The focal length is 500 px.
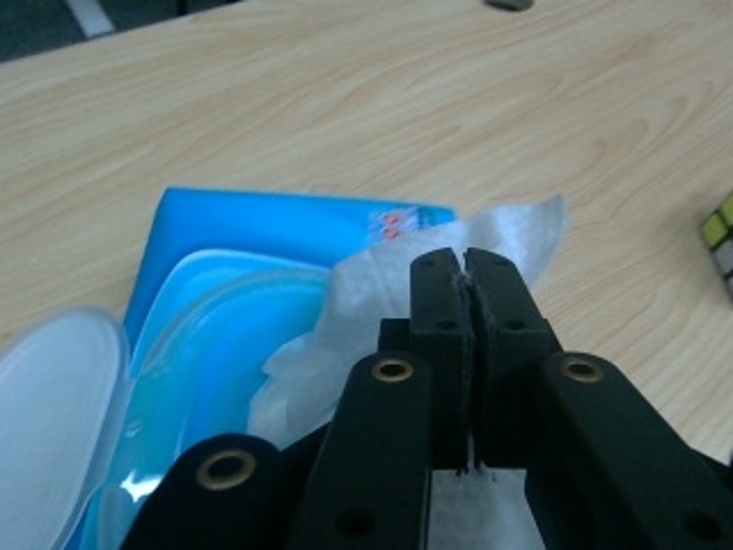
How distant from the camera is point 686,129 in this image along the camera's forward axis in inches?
12.56

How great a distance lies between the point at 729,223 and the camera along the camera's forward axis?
246mm

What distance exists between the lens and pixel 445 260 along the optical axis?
10.5 cm

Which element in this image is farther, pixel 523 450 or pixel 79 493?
pixel 79 493

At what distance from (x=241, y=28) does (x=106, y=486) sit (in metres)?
0.324

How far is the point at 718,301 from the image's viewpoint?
245 mm

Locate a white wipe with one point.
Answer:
[385, 301]

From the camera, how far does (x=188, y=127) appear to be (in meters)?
0.303

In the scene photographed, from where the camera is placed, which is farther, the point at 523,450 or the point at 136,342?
the point at 136,342

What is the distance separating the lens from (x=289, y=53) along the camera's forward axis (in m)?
0.346

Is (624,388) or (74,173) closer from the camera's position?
(624,388)

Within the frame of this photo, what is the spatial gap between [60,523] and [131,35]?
1.066 ft

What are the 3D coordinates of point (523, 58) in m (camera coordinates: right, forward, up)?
(0.116, 0.356, 0.159)

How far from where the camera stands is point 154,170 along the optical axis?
0.928 ft

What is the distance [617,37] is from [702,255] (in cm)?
21.3

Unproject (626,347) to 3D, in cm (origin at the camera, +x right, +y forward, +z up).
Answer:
(12.6, 22.9, -3.5)

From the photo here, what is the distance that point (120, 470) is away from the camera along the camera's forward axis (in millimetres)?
131

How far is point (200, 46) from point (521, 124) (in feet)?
0.726
